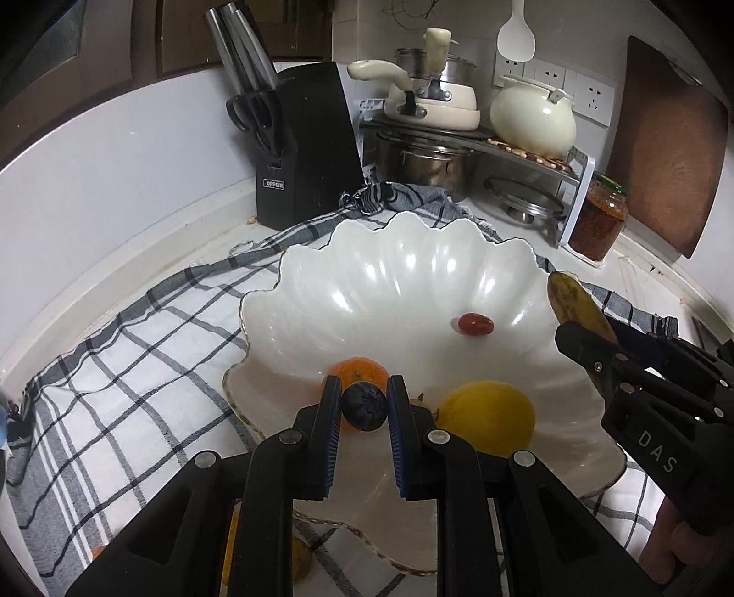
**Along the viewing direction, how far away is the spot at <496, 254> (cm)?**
26.0 cm

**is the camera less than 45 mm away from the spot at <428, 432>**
no

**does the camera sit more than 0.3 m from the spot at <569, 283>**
no

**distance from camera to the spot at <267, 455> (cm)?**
6.6 cm

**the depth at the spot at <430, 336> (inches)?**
9.6 in

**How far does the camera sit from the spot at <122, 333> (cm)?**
23.0 cm

